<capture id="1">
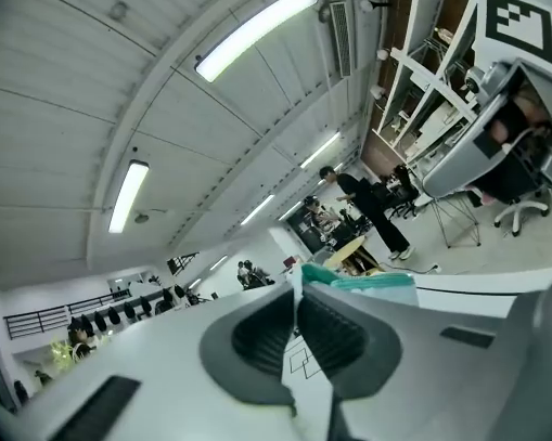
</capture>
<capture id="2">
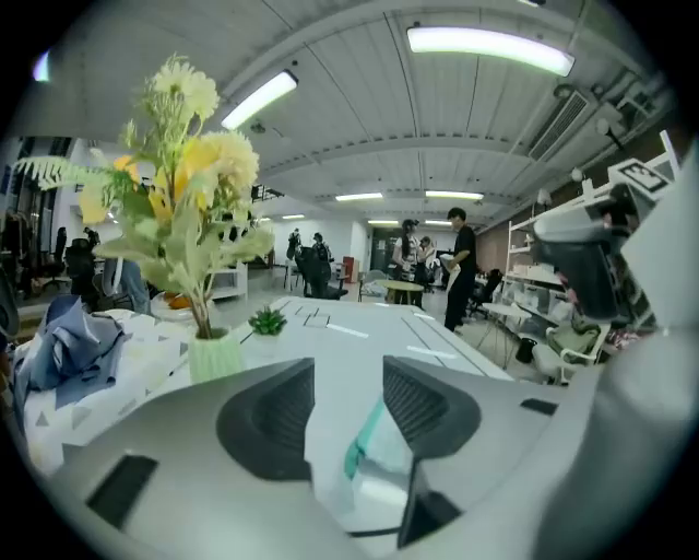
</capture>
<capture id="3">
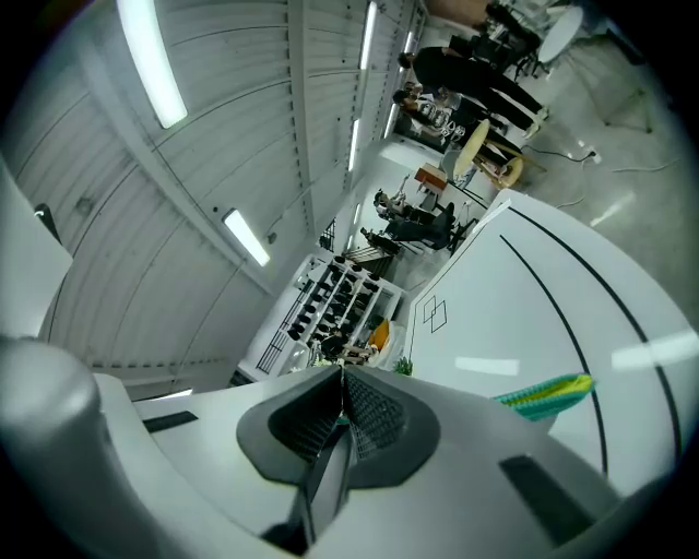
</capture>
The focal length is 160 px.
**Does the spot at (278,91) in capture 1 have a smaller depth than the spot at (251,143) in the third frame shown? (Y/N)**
N

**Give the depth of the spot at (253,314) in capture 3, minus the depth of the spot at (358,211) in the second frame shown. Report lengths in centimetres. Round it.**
-120 cm

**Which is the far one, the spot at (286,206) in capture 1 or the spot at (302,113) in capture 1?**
the spot at (286,206) in capture 1

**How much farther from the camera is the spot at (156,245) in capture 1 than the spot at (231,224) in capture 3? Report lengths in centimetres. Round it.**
190 cm

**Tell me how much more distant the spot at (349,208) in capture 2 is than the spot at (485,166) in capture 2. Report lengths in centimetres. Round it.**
259 cm

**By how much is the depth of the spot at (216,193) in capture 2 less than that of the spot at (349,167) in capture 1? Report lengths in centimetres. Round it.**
480 cm

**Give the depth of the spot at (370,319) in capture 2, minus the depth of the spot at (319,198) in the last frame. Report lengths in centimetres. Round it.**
-319 cm

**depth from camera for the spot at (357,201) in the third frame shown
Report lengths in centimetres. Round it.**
456 cm

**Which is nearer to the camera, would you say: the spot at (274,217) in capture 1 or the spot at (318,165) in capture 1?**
the spot at (318,165) in capture 1

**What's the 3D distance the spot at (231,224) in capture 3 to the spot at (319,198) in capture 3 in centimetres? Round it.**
274 cm

